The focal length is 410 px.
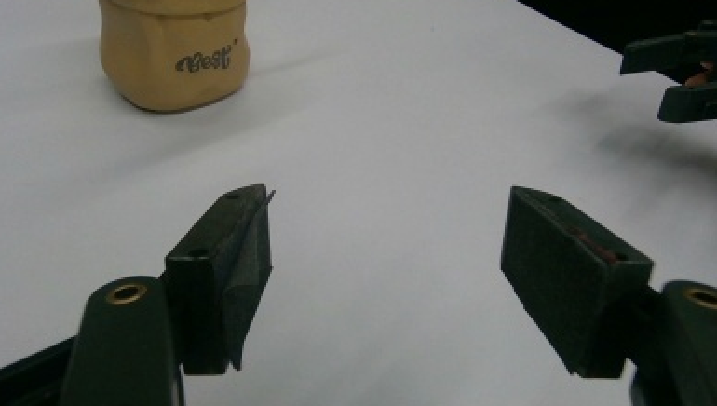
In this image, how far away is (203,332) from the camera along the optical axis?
7.1cm

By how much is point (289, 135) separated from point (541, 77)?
0.879ft

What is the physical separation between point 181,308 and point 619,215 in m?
0.290

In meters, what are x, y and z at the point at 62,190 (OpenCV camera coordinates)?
(-0.139, -0.006, 0.185)

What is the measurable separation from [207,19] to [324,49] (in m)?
0.133

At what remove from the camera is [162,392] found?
49 millimetres

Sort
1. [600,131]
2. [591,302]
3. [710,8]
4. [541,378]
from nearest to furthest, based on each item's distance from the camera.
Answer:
[591,302] < [541,378] < [600,131] < [710,8]

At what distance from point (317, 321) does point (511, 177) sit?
16.9 centimetres

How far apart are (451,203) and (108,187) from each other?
0.184 m

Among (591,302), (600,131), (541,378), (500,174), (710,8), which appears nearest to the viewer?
(591,302)

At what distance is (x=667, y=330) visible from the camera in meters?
0.062

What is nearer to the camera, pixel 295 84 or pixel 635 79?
pixel 295 84

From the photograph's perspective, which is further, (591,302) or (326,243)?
(326,243)

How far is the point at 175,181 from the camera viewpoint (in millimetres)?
205

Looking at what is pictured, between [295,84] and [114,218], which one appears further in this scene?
[295,84]

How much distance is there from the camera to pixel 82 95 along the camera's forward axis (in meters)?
0.230

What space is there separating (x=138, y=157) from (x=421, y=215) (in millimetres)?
156

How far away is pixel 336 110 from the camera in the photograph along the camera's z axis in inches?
10.90

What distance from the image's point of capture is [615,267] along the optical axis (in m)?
0.068

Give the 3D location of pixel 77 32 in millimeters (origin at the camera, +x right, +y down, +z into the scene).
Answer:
(-193, -117, 269)

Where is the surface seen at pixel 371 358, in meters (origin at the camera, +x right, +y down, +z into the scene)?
(0.005, 0.064, 0.168)

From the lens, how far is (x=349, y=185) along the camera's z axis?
23.2cm

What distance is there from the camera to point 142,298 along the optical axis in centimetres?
6.5
